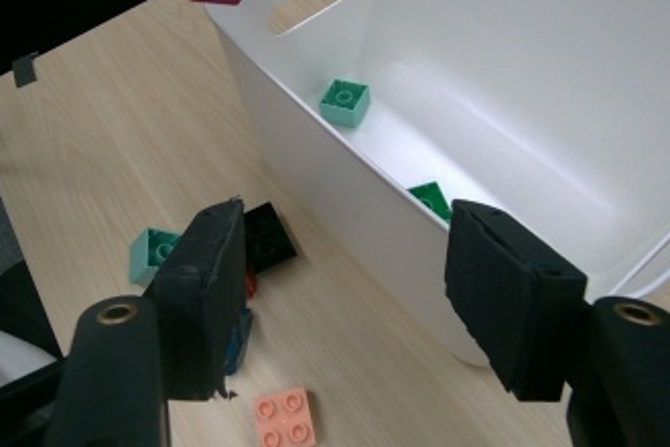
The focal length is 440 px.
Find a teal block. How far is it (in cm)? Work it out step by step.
Location: (346, 100)
Endpoints: (324, 98), (365, 108)
Span in the image = √((365 − 324)² + (108 − 98)²) = 42 px
Actual span ≈ 3.5 cm
Depth = focal length × actual span ÷ span in the image = 440 × 3.5 ÷ 42 = 36.7 cm
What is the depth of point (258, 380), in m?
0.279
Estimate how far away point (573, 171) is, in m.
0.316
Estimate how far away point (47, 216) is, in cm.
36.2
